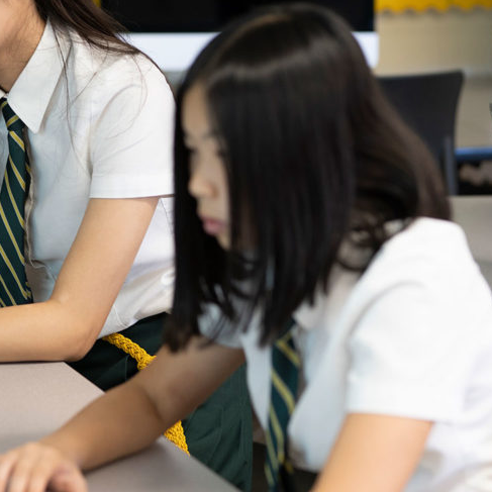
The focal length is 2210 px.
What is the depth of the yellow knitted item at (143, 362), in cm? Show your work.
Edge pixels: (112, 334), (188, 453)
Real size ≈ 22.5 cm
Size in the image = √((188 − 112)² + (453 − 334)²) = 141 px
Depth = focal length × real size ÷ size in the image = 2210 × 22.5 ÷ 141 = 352.7 cm
